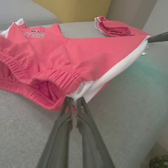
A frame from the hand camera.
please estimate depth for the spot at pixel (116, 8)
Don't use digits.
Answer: Seventy-eight centimetres
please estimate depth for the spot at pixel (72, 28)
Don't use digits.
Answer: Forty-two centimetres
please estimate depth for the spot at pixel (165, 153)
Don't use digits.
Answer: Fifty-seven centimetres
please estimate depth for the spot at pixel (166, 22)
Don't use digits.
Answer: Eighty-three centimetres
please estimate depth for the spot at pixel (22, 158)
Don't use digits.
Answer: Twelve centimetres
